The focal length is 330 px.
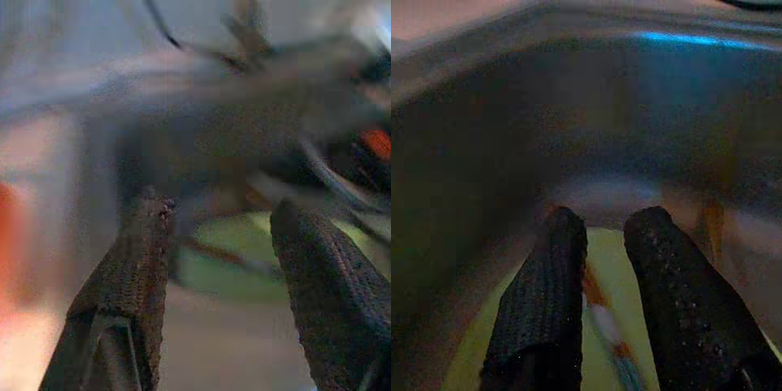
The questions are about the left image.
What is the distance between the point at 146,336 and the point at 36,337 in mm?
123

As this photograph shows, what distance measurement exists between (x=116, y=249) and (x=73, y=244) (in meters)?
0.154

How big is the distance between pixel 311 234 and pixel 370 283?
0.056 feet

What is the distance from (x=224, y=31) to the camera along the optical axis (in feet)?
1.567

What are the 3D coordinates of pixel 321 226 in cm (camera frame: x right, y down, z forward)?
(3.1, 0.8, 7.9)

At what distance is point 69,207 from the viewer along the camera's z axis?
25.0 cm

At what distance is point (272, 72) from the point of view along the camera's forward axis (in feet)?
1.498

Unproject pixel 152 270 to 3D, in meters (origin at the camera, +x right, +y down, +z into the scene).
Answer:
(-0.009, 0.016, 0.070)

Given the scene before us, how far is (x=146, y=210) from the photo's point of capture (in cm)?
8.8

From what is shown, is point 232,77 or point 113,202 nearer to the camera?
point 113,202

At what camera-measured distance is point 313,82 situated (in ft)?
1.524

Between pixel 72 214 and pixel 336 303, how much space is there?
21.3 centimetres

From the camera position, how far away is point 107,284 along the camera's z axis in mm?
65

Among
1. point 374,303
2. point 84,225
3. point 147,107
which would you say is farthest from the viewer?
point 147,107

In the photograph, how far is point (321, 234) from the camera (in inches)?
2.99

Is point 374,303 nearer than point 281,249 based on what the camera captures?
Yes

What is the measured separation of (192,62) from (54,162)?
26.6 cm

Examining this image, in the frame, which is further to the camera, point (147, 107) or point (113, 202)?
point (147, 107)

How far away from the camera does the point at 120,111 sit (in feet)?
1.340

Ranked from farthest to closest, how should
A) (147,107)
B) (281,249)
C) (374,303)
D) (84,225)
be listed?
(147,107) → (84,225) → (281,249) → (374,303)

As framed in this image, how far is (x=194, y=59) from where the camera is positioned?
0.481 meters

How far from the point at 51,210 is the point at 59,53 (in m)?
0.282

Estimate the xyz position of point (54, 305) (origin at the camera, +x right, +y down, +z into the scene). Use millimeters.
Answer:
(-75, 59, 172)
